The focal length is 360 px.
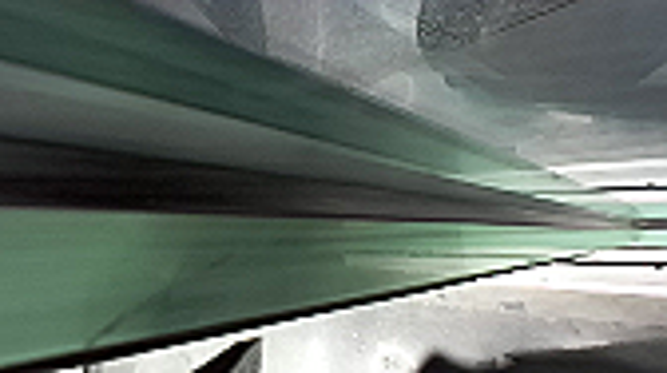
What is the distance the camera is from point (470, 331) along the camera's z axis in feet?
3.110

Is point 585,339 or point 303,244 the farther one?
point 585,339

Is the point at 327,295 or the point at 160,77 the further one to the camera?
the point at 327,295

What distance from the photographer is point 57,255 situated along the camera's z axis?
0.071 m

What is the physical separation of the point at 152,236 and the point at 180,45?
0.049 meters

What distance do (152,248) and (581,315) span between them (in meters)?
0.957

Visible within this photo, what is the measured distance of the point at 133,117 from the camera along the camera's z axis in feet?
0.286

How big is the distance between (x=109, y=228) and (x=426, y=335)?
3.571 feet

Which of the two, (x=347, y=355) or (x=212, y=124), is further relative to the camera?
(x=347, y=355)

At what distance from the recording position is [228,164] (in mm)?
103

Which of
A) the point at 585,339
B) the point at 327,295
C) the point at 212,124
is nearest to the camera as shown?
the point at 212,124

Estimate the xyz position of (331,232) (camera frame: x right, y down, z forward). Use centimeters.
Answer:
(0.0, 1.6, 12.4)

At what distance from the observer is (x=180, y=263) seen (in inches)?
3.44

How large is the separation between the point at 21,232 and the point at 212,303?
4.4cm

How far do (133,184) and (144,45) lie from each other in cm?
3.5

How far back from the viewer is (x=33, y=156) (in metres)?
0.072

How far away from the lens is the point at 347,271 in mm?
132

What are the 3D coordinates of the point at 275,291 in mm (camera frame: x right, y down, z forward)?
(-17, 32, 109)

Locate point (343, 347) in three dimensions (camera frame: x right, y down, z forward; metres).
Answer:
(0.037, 0.555, 1.232)

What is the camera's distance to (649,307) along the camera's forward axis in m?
0.713

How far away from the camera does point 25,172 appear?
70 mm

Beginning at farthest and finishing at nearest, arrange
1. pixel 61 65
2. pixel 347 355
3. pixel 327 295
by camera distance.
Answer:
pixel 347 355
pixel 327 295
pixel 61 65
